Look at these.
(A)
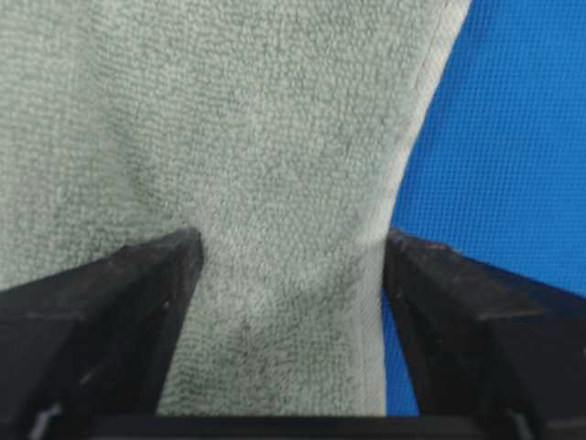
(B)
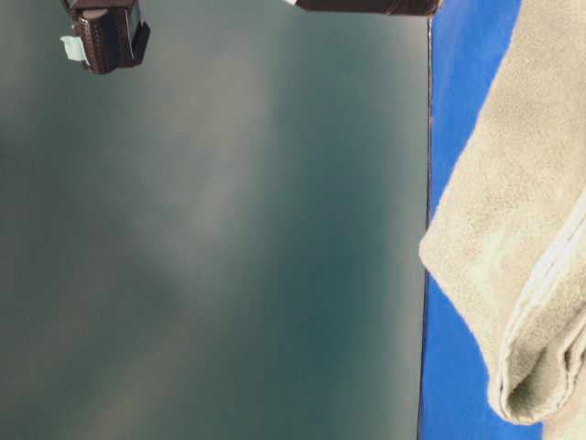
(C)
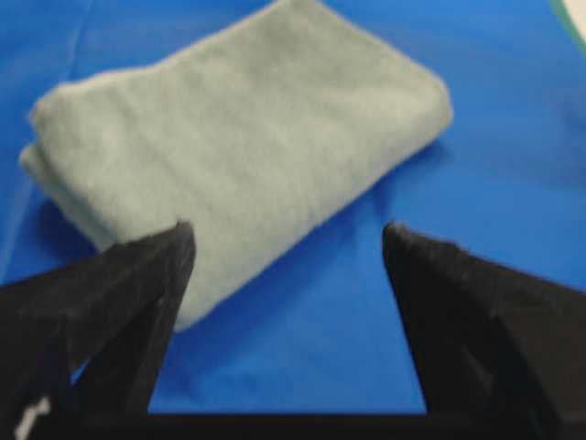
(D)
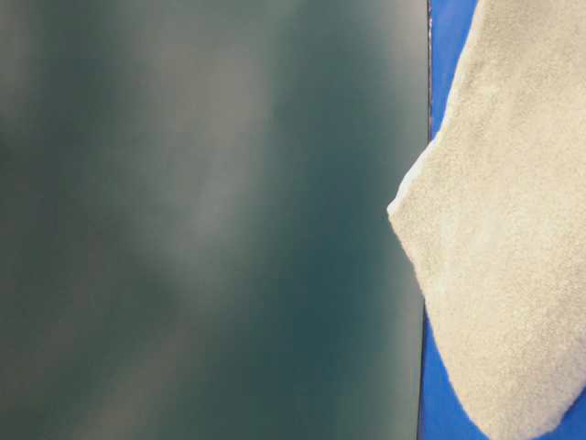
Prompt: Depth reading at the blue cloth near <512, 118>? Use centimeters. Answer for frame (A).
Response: 16.4

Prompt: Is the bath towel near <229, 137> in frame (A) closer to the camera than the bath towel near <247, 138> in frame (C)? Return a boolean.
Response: true

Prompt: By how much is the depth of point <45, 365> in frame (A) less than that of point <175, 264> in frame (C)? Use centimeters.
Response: 5.9

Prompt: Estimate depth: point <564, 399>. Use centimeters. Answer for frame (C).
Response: 8.6

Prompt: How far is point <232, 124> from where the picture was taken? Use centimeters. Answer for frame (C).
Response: 43.3

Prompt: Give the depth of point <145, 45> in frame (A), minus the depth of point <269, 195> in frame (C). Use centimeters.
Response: -24.5

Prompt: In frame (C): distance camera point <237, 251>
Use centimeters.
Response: 37.7

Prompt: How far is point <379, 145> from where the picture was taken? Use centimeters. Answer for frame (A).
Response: 15.0

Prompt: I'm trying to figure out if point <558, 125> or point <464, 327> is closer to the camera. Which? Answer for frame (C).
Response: point <464, 327>

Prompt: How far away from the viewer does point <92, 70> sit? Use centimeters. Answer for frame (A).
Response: 15.3

